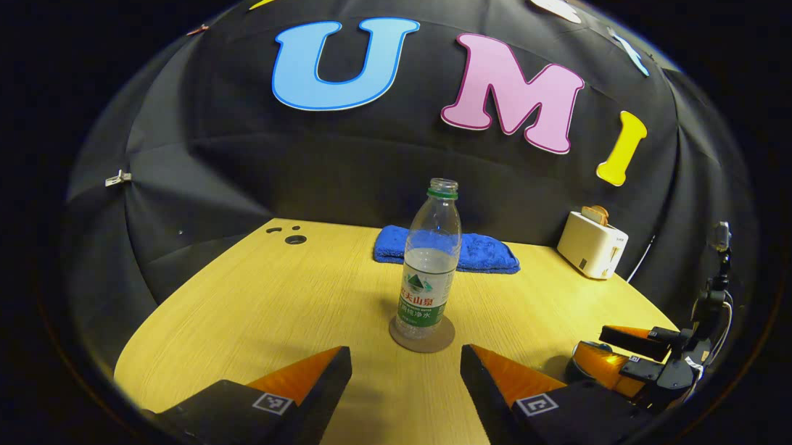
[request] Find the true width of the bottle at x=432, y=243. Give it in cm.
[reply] 5.7 centimeters
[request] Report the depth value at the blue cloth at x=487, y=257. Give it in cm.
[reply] 52.7 centimeters
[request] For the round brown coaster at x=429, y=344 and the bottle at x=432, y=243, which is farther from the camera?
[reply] the round brown coaster
